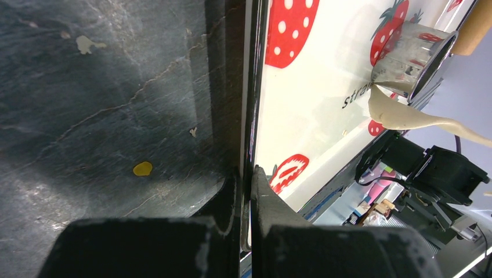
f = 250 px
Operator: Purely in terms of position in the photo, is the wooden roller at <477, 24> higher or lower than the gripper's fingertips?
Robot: higher
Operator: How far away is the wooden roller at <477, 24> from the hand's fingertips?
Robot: 37.3 cm
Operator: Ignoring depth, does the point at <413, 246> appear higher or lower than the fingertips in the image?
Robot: lower
